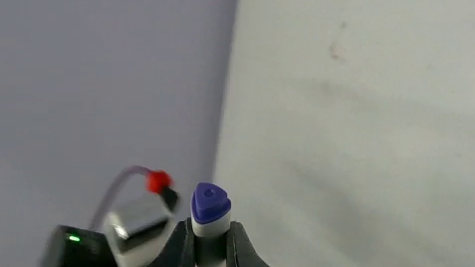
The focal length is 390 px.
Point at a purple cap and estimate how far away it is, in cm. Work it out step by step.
Position in the image: (210, 201)
Edge pixels: (191, 203), (230, 203)
Size in pixels = 230 - 191 = 39 px
Real size ~ 1.2 cm
Distance = focal length * real size / size in pixels = 390 * 1.2 / 39 = 12.0 cm
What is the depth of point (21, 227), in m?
0.736
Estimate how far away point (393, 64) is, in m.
0.384
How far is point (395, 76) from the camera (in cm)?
38.1
